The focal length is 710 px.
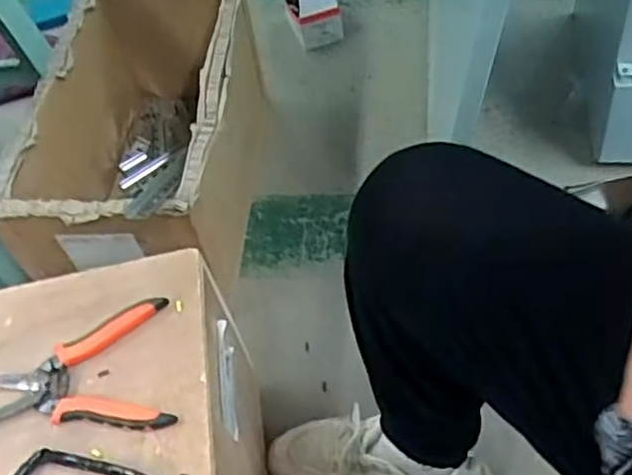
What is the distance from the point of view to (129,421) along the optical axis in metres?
0.595

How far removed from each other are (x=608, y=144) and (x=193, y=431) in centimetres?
74.9

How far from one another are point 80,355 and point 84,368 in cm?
1.2

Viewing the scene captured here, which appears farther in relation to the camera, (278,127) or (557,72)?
(557,72)

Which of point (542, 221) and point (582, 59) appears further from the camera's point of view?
point (582, 59)

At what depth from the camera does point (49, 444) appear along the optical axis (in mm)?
600

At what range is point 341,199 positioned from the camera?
3.659 ft

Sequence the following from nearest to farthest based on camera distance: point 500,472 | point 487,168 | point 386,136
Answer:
point 487,168
point 500,472
point 386,136

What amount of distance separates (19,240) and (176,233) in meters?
0.191

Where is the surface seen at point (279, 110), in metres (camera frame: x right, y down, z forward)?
(-0.059, -0.204, 1.135)

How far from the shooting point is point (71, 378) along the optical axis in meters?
0.627

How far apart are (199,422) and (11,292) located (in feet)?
0.769

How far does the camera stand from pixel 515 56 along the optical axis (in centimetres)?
119.8

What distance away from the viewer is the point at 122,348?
63.6cm

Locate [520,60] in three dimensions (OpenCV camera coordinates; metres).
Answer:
(0.354, -0.305, 1.197)

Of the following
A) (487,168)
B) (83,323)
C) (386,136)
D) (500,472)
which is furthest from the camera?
(386,136)

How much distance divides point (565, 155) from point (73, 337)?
779 mm

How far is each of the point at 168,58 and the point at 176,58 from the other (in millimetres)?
13

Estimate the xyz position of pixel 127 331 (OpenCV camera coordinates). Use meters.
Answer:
(-0.166, 0.082, 0.644)

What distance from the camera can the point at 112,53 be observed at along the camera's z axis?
111.8cm

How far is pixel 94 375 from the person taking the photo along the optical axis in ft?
2.054

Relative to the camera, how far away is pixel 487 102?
1.186 meters

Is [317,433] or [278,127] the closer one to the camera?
[317,433]
